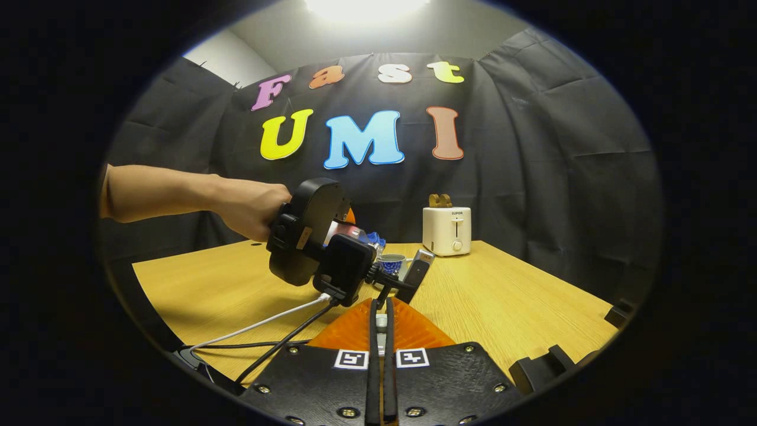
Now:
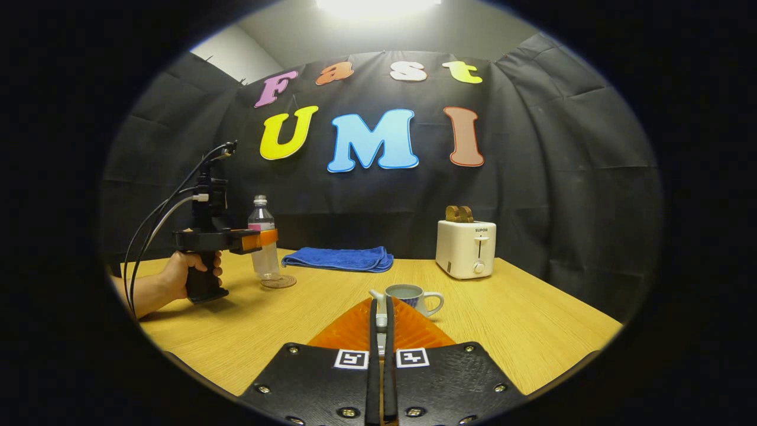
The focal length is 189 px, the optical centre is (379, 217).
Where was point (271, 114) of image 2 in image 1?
[268, 117]
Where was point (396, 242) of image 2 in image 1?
[387, 229]
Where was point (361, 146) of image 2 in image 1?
[353, 145]
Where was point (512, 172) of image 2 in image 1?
[490, 164]
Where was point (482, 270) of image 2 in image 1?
[460, 247]
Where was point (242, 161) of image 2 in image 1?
[243, 162]
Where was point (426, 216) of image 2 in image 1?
[413, 204]
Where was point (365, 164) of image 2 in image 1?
[358, 161]
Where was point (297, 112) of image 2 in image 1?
[293, 115]
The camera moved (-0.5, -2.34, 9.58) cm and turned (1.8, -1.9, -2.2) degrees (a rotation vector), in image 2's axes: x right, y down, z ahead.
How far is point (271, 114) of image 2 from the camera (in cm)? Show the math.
In image 1: (268, 117)
Lens distortion: too large to triangulate
Depth ≈ 73.7 cm
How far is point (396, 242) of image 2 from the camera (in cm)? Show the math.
In image 1: (387, 229)
Lens distortion: small
With the camera's turn undone = (387, 229) rotated by (-1.8, 1.9, 2.2) degrees = (393, 235)
Disparity in y = 235 - 242 = -7 px, too small to triangulate
Depth ≈ 67.7 cm
